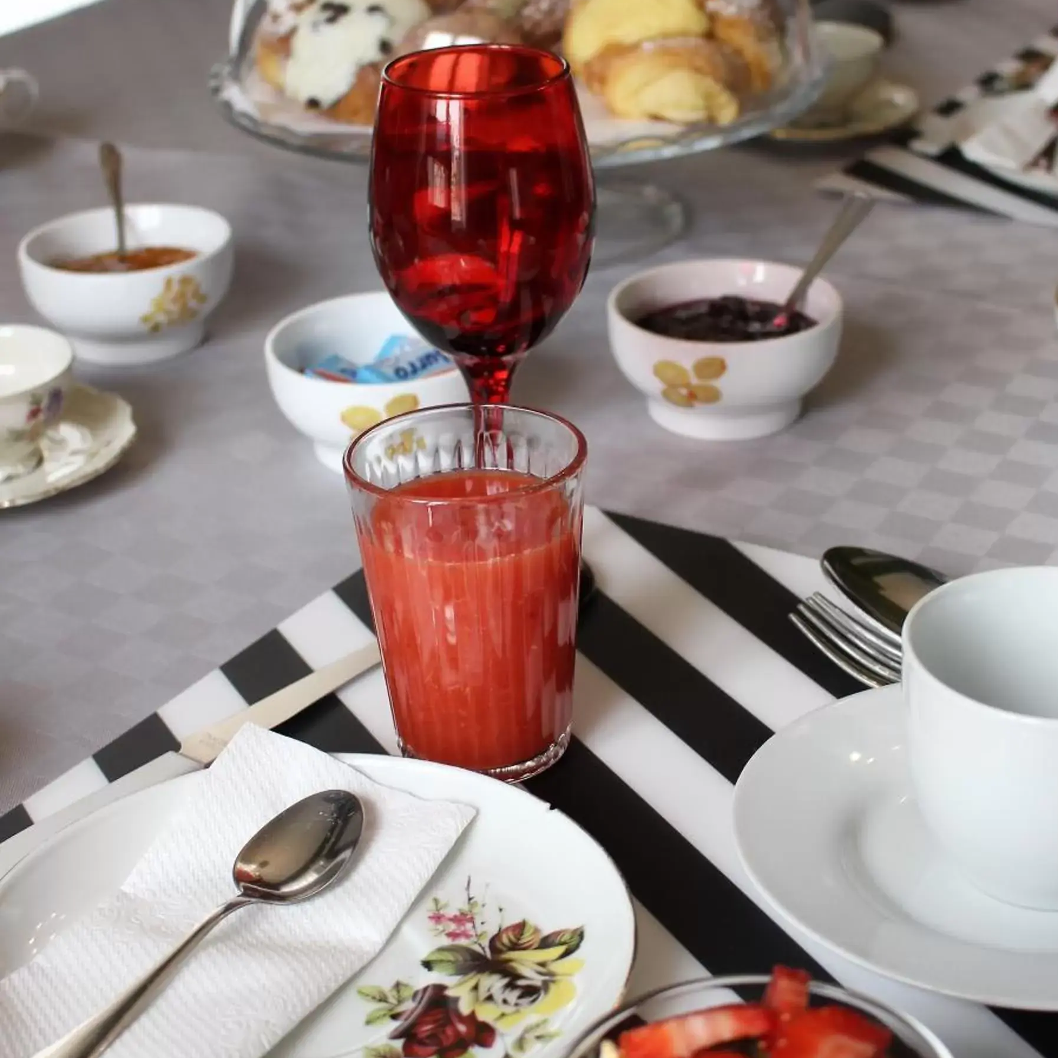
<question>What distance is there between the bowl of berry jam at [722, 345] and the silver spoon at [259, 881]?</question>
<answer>Looks like 36.1 centimeters.</answer>
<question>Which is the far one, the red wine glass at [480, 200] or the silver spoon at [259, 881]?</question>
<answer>Probably the red wine glass.</answer>
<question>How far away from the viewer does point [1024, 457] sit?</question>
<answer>The depth is 105.5 centimeters.</answer>
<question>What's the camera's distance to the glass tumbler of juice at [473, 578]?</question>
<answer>83.0 centimeters or so.</answer>
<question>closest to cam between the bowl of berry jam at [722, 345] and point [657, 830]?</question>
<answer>Point [657, 830] sits closer.</answer>
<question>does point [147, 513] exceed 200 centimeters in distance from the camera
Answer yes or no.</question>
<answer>No</answer>
